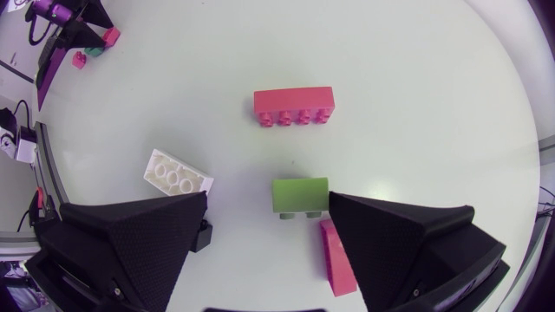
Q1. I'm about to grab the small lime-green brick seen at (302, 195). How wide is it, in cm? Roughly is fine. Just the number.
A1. 2

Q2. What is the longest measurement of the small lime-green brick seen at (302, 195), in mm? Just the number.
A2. 31

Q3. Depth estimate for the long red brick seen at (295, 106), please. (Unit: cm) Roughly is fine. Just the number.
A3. 15

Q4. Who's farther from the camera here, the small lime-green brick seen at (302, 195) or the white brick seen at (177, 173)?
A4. white brick

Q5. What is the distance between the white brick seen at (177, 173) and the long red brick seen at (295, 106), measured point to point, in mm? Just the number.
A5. 116

